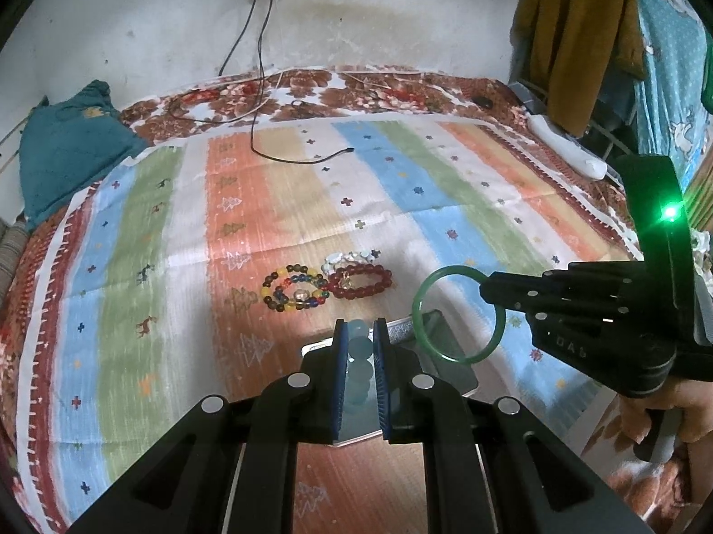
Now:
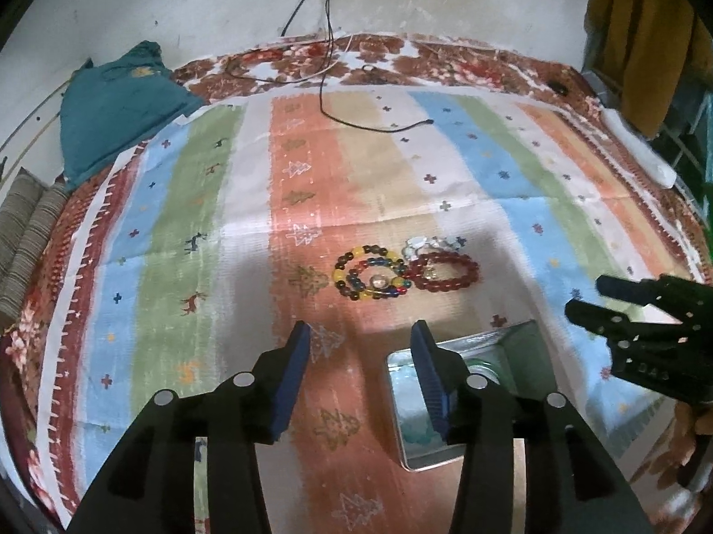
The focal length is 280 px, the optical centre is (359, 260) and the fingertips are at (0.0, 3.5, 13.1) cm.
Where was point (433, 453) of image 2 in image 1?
[364, 439]
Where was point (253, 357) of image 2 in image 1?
[198, 367]
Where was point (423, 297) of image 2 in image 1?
[340, 304]
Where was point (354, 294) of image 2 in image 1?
[280, 306]
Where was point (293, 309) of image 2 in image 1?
[229, 323]
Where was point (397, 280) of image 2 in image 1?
[317, 292]
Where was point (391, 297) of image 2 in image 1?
[312, 307]
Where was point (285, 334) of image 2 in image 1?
[223, 344]
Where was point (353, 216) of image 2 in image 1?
[278, 241]
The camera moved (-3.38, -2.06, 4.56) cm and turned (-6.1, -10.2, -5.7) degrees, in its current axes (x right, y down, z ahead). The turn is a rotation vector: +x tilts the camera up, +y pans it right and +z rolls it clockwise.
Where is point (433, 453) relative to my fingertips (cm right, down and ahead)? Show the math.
In image 1: (364, 439)
Lens distortion: too large to triangulate
Estimated depth ~ 19.0 cm
Right of the camera ~ 6.2 cm
Down from the camera ~ 16.4 cm
From the fingertips = (right, down, depth) - fingertips = (6.2, 16.4, 19.0) - (0.0, 3.5, 13.1) = (6.2, 12.9, 5.9) cm
Between the fingers? no
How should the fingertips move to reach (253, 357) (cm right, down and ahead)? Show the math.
In image 1: (198, 367)
Lens distortion: too large to triangulate
Estimated depth ~ 23.7 cm
Right of the camera ~ -10.0 cm
Down from the camera ~ 9.1 cm
From the fingertips = (right, down, depth) - fingertips = (-10.0, 9.1, 23.7) - (0.0, 3.5, 13.1) = (-10.0, 5.6, 10.6) cm
Between the fingers? no
